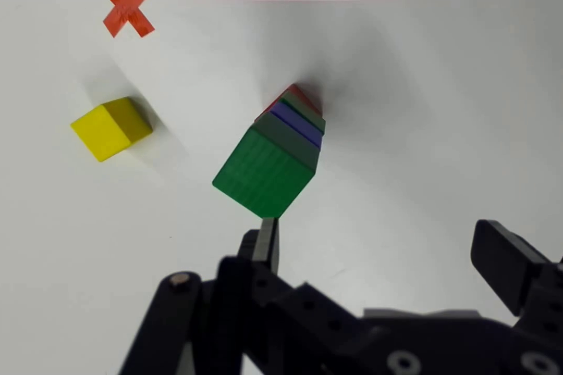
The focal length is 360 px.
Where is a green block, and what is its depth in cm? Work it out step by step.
Pixel: (288, 98)
Opposite edges: (283, 94), (324, 126)
Apparent span = √((324 - 283)² + (126 - 94)²) = 52 px
Actual span ≈ 4.9 cm
Depth = focal length · actual span / apparent span = 360 · 4.9 / 52 = 33.9 cm
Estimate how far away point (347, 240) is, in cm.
47.3
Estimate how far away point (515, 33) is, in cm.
35.8
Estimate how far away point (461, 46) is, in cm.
36.7
